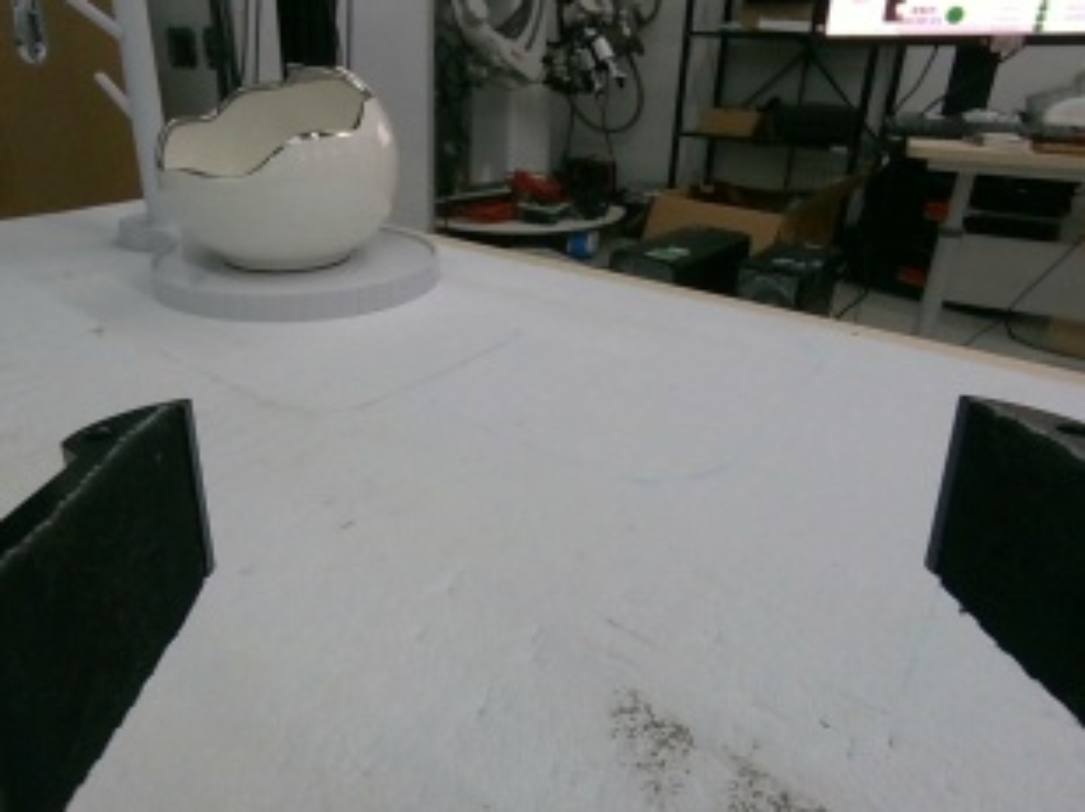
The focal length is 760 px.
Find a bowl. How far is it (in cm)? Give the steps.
Position in the image: (278, 166)
Edge pixels: (173, 214), (392, 141)
Span in pixels = √((392 − 173)² + (214 − 141)²) = 231 px
True span ≈ 12.4 cm
Distance = focal length × true span / span in pixels = 760 × 12.4 / 231 = 40.8 cm
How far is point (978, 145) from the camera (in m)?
1.180
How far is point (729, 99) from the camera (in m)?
3.200
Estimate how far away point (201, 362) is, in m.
0.343
